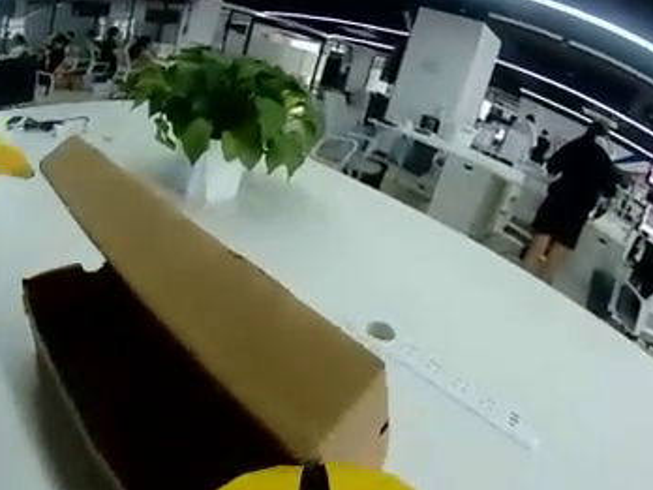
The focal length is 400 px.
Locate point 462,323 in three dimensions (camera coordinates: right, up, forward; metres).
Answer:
(0.215, -0.120, 0.589)

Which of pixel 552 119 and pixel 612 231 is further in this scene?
pixel 552 119

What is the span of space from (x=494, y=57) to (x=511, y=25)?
788mm

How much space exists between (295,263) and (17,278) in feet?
1.345

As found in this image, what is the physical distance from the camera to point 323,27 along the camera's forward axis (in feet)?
18.971

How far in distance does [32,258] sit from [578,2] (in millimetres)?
4383

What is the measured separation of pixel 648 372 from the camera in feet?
2.077

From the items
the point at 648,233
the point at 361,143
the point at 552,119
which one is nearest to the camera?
the point at 648,233

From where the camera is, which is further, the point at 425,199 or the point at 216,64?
the point at 425,199

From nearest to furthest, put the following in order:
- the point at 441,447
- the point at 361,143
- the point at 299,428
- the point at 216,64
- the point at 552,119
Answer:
the point at 299,428, the point at 441,447, the point at 216,64, the point at 361,143, the point at 552,119

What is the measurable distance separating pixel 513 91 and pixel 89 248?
667.2 cm

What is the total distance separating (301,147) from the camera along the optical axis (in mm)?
700

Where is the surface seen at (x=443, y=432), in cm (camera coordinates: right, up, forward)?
(12.7, -19.5, 37.2)

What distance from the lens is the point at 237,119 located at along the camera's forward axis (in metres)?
0.645

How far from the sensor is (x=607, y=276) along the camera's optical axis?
7.432ft

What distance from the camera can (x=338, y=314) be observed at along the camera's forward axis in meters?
0.519

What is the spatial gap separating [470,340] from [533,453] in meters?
0.209

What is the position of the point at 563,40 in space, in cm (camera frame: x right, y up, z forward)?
(301.1, 270.6, 390.8)

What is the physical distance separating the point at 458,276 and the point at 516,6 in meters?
4.699

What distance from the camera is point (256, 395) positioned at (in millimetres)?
128

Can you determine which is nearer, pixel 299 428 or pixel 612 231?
pixel 299 428

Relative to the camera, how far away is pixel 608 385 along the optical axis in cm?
54.2

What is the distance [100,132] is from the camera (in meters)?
1.041
